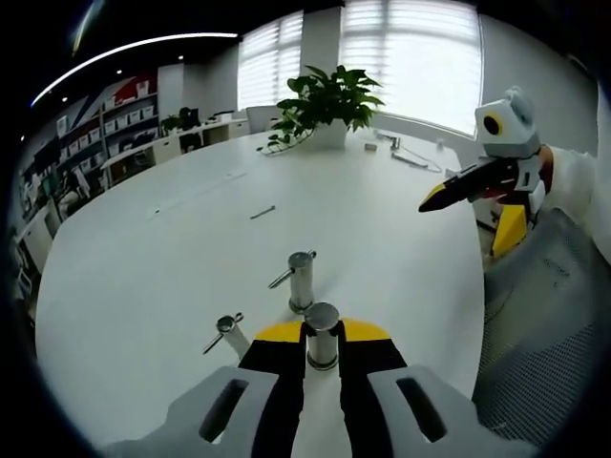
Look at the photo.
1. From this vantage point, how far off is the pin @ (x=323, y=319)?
10.9 centimeters
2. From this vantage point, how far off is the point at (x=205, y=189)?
42.9 centimeters
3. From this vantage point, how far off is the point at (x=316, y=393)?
12.6 centimeters
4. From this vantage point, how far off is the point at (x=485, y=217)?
177.6 centimeters
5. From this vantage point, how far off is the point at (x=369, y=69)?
179.7 centimeters
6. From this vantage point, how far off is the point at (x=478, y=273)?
23.6 centimeters
